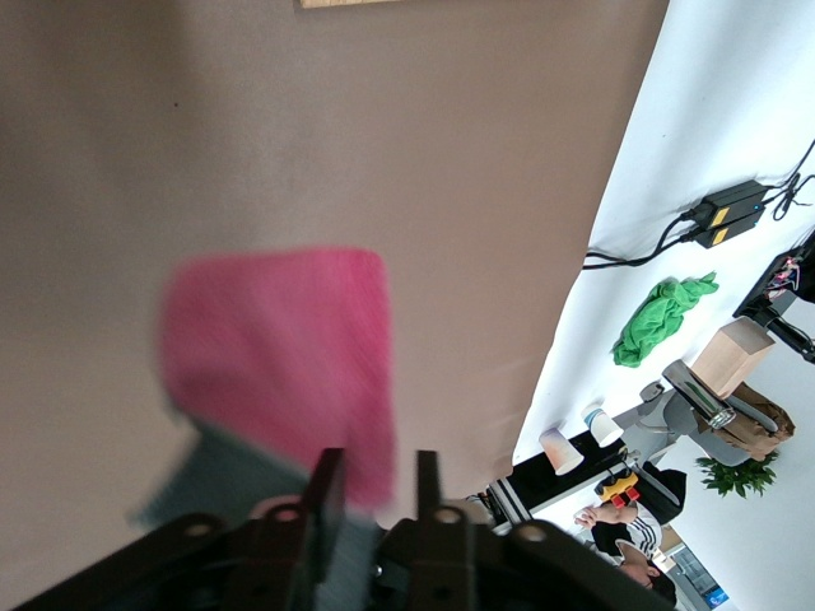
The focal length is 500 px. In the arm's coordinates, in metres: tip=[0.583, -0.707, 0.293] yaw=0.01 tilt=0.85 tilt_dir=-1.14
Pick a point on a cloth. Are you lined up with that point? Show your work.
Cloth: pixel (274, 344)
Going straight down, the gripper lands at: (312, 345)
Offset right in the picture ≈ -0.014 m
Offset up in the picture ≈ -0.010 m
Picture right, in the arm's axes = (cos(yaw), sin(yaw)) = (cos(0.01), sin(0.01)) = (1.000, 0.010)
Picture up, in the arm's axes = (-sin(yaw), cos(yaw)) = (-0.010, 1.000)
Move = offset right × picture right + offset up × picture up = -0.014 × (1.000, 0.010) + (-0.010) × (-0.010, 1.000) = (-0.014, -0.010) m
Goal = tip + move = (0.583, -0.707) + (-0.014, -0.010) = (0.569, -0.717) m
Distance to move = √((-0.014)² + (-0.010)²) = 0.017 m
Lined up (within 0.02 m)? 0.017 < 0.02, so yes
